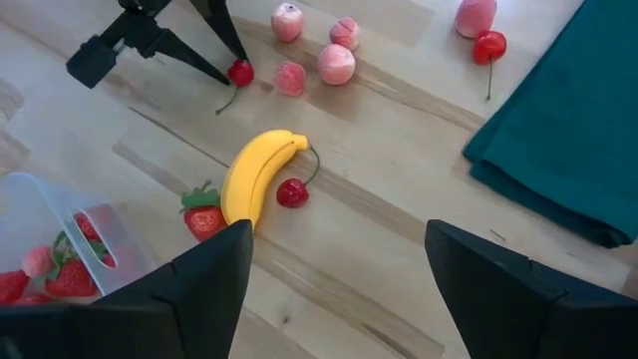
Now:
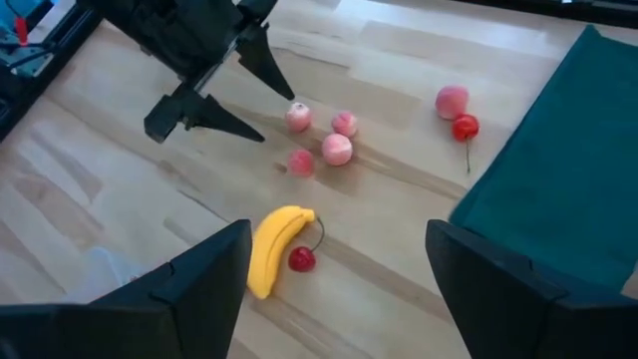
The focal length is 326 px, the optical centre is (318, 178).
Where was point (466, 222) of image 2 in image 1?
[484, 155]
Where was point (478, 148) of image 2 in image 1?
[502, 72]
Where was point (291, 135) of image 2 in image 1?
[278, 45]
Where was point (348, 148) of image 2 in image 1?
[350, 62]
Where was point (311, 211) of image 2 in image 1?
[303, 138]
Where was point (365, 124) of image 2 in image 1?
[369, 36]
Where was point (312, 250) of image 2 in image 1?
[305, 184]
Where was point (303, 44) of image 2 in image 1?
out of view
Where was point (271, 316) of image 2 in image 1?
[254, 257]
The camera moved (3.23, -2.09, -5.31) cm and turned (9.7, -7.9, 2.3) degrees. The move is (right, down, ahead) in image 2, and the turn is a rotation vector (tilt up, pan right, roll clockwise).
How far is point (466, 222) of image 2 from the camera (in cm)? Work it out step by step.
In image 1: (484, 155)
Lens distortion: small
Corrected for the turn = (484, 155) rotated by (-9.7, 7.9, -2.3) degrees = (545, 203)
Parallax in x = 545 − 466 = 79 px
Pixels from centre = 545 − 318 = 227 px
Depth = (focal length × move right − pixels from centre × move ahead) ÷ parallax = (326 × 3.23 − 227 × (-5.31)) ÷ 79 = (1052.98 − (-1205.37)) ÷ 79 = 2258.35 ÷ 79 = 28.6 cm
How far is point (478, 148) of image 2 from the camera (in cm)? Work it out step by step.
In image 1: (502, 72)
Lens distortion: small
Corrected for the turn = (502, 72) rotated by (-9.7, 7.9, -2.3) degrees = (553, 115)
Parallax in x = 553 − 478 = 75 px
Pixels from centre = 553 − 318 = 235 px
Depth = (focal length × move right − pixels from centre × move ahead) ÷ parallax = (326 × 3.23 − 235 × (-5.31)) ÷ 75 = (1052.98 − (-1247.85)) ÷ 75 = 2300.83 ÷ 75 = 30.7 cm
